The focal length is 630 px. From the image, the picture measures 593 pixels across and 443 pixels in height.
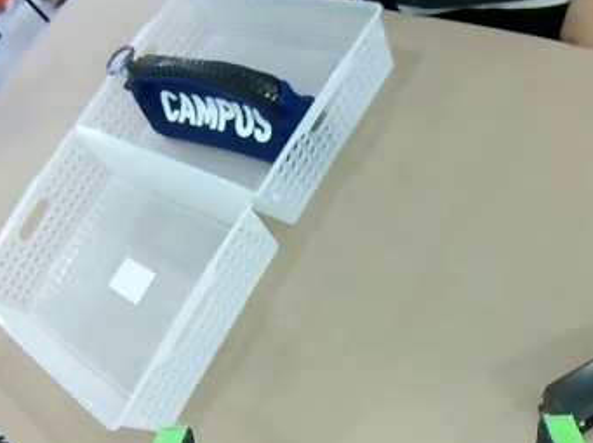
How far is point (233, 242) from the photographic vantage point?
494mm

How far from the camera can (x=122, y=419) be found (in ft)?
1.499

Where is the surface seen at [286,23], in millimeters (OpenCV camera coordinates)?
(-14, -210, 649)

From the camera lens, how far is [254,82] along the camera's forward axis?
555 mm

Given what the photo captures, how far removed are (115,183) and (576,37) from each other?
21.16 inches

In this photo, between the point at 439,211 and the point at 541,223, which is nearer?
the point at 541,223

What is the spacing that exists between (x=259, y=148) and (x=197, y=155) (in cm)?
8.8

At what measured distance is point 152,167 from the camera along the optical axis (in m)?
0.599

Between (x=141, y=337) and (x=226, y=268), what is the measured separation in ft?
0.469

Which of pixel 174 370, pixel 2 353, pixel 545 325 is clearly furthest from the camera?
pixel 2 353

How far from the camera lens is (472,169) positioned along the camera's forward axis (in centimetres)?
50.8

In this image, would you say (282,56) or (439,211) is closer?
(439,211)

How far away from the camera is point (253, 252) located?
0.522m

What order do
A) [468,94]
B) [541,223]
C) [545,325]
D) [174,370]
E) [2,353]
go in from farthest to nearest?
[2,353] → [468,94] → [174,370] → [541,223] → [545,325]

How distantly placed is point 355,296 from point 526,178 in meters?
0.167

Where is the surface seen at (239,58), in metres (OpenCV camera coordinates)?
(-0.068, -0.187, 0.709)

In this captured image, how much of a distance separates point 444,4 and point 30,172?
1.865ft

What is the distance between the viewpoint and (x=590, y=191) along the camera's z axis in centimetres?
45.2

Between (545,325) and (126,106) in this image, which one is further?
(126,106)

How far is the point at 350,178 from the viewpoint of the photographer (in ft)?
1.834

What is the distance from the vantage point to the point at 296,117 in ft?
1.837

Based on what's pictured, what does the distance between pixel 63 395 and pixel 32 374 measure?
2.40 inches

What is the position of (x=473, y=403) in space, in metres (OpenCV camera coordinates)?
(0.123, 0.128, 0.418)
